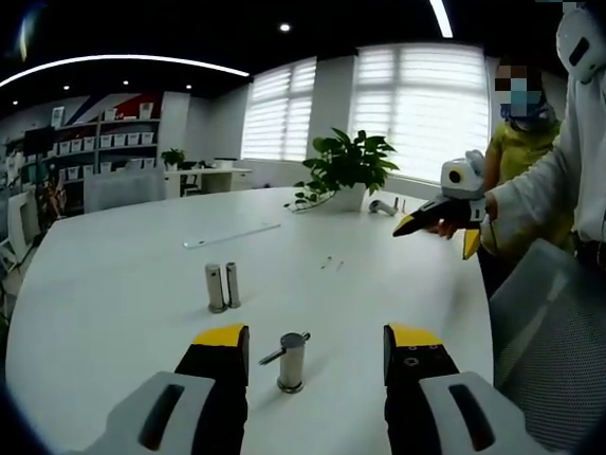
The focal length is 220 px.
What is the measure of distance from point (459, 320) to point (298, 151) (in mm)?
3297

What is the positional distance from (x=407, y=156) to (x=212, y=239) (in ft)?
7.777

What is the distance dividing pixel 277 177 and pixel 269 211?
9.472 ft

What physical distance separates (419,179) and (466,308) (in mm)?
2257

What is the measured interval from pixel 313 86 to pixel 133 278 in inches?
131.99

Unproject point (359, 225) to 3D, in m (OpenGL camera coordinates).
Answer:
(0.188, 0.006, -0.735)

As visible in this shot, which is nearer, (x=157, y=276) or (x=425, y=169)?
(x=157, y=276)

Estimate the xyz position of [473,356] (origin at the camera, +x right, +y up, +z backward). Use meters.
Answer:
(0.214, -0.164, -0.186)

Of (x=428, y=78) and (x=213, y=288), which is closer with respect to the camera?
(x=213, y=288)

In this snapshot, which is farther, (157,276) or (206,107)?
(206,107)

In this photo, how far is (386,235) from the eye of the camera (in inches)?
25.97

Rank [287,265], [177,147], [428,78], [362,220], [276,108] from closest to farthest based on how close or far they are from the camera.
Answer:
[287,265] → [362,220] → [428,78] → [276,108] → [177,147]

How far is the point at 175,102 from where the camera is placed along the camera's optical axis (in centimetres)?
398.2

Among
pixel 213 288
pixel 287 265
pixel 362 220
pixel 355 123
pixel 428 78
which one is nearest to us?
pixel 213 288

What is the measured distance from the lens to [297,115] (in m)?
3.175

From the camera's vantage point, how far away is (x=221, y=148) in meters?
4.546

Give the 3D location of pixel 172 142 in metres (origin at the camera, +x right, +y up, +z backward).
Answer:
(-2.977, 1.929, -4.204)

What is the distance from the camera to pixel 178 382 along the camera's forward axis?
5.2 centimetres

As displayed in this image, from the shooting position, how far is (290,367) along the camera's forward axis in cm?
15.7

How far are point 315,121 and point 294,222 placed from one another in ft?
8.751

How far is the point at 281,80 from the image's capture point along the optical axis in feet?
10.751

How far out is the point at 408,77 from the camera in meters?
1.992

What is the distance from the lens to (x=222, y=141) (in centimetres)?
449.2
